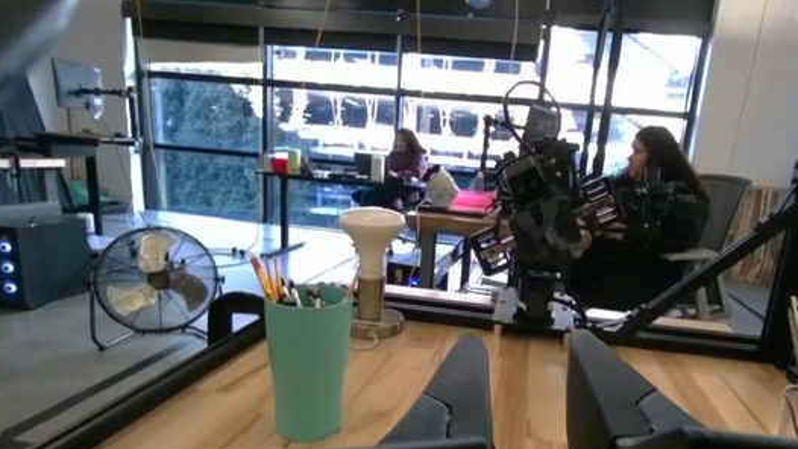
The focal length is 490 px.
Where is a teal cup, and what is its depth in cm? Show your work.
Pixel: (307, 331)
Edge pixels: (270, 364), (345, 364)
Span in pixels = 345 − 270 = 75 px
Actual span ≈ 6.4 cm
Distance from the camera = focal length × actual span / span in pixels = 490 × 6.4 / 75 = 41.8 cm
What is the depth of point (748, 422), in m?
0.556
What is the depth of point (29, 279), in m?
2.840
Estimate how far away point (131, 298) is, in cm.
253.1
